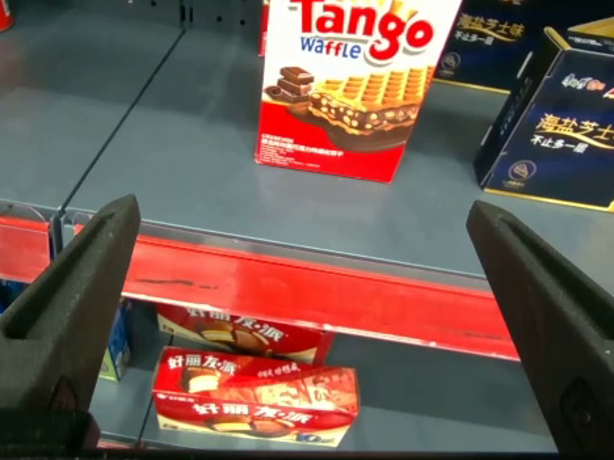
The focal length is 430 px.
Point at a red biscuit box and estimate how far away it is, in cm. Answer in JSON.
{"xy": [252, 389], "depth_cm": 50.6}
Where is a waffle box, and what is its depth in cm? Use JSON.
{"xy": [350, 79], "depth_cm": 25.6}
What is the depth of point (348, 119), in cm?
27.7
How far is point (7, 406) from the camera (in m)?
0.06
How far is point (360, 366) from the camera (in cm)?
66.1
